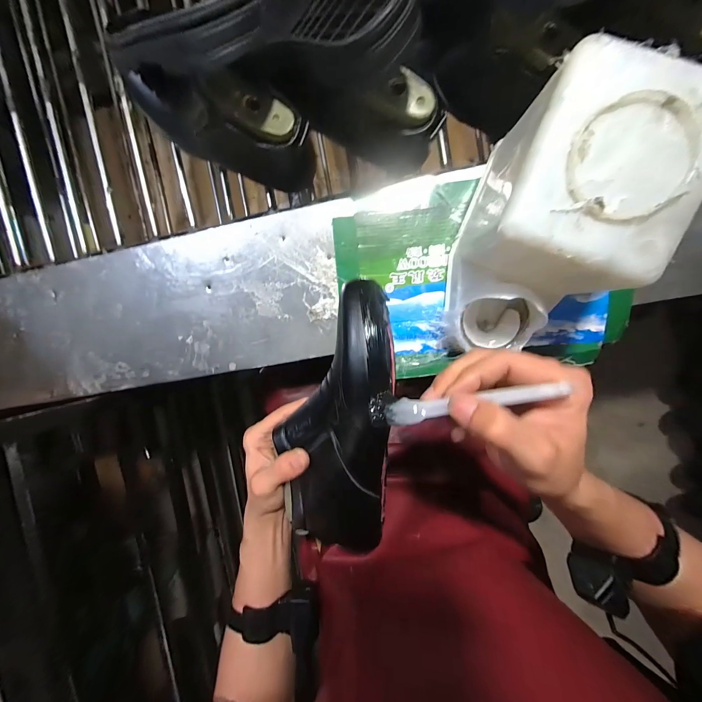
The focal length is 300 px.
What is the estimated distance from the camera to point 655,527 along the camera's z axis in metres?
0.26

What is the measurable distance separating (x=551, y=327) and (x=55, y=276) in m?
0.76

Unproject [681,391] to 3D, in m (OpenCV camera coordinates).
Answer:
(1.137, 0.139, 1.016)

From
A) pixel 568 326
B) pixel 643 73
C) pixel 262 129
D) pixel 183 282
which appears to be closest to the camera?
pixel 643 73

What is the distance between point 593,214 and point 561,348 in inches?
8.96

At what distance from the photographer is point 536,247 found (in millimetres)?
236

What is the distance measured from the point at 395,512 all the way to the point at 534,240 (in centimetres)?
36.6

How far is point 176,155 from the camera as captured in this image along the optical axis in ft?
1.53

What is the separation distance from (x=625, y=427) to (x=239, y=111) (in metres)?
1.64

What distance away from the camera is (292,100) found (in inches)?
14.43

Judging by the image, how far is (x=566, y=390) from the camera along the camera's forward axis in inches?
7.23

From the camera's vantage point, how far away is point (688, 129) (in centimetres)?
20.8

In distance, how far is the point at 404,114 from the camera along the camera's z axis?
1.053 ft

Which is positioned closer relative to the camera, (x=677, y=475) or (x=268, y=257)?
(x=268, y=257)

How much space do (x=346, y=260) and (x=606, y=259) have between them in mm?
275

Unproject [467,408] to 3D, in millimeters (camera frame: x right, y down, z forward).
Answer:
(76, 38, 193)

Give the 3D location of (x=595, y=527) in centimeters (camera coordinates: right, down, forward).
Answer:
(20.2, 14.6, 24.4)

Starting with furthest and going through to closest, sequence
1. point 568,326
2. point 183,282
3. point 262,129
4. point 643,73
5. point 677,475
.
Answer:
point 677,475 > point 183,282 > point 568,326 > point 262,129 > point 643,73

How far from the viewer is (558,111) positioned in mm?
216

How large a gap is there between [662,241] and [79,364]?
2.433 ft

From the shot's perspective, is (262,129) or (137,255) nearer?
(262,129)

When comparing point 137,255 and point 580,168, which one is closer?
point 580,168

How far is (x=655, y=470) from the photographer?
1.13m
